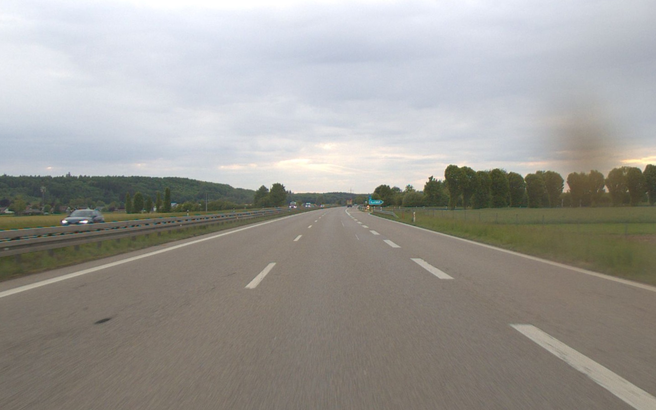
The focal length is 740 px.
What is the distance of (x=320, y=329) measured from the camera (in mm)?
9145

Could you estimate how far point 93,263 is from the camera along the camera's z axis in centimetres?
1881

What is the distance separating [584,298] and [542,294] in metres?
0.83

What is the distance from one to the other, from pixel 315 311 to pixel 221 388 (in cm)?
455

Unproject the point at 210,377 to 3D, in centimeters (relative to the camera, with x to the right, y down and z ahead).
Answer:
(-105, 147, 665)

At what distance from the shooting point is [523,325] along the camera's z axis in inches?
371

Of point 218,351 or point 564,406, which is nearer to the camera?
point 564,406

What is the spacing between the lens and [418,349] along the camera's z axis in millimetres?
7899

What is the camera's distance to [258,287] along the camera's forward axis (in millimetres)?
13734

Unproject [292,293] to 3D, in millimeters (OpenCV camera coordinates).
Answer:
(-617, 1465, 12815)

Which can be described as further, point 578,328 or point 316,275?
point 316,275

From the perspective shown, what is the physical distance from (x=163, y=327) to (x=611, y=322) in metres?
5.85

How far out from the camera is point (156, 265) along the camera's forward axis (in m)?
18.5

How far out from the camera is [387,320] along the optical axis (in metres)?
9.89

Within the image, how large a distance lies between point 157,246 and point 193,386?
2089 centimetres

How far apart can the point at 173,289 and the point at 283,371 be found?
22.8 feet

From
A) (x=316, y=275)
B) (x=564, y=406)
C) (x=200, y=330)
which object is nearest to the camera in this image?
(x=564, y=406)

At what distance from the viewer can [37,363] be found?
7168mm

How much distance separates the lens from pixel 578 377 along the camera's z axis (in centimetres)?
664

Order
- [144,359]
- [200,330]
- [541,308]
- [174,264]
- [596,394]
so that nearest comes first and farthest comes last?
[596,394], [144,359], [200,330], [541,308], [174,264]

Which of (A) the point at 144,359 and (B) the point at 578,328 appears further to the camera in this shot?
(B) the point at 578,328

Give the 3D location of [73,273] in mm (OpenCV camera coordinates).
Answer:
(-5531, 1432, 16191)

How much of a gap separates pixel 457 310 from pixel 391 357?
357 cm
